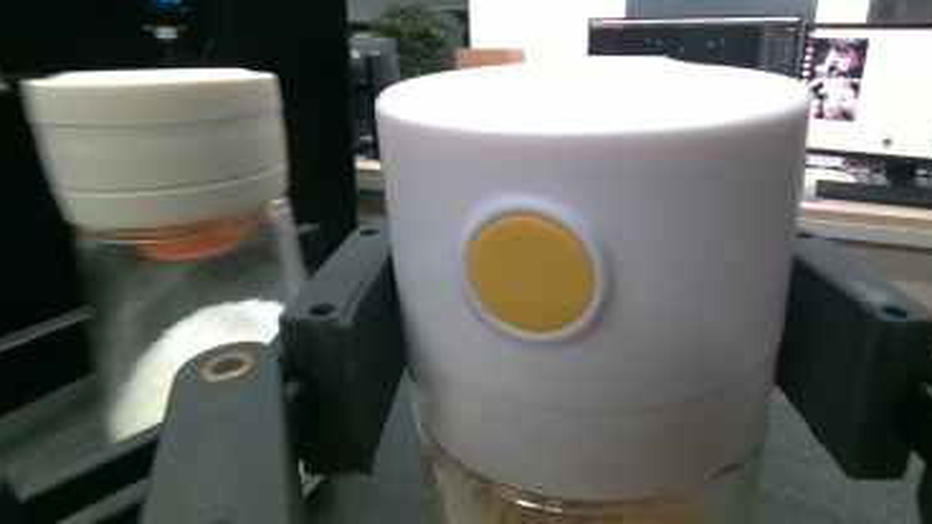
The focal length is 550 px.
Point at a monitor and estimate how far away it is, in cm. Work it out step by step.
Pixel: (750, 41)
Opposite edges: (588, 45), (799, 45)
Size in the image = 799 − 588 = 211 px
True size ≈ 59.8 cm
Distance = focal length × true size / size in the image = 550 × 59.8 / 211 = 155.9 cm
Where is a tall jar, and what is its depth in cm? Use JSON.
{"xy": [130, 186], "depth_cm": 16.2}
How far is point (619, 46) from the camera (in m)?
1.689
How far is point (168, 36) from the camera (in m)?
1.337
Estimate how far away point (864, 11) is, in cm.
269.4
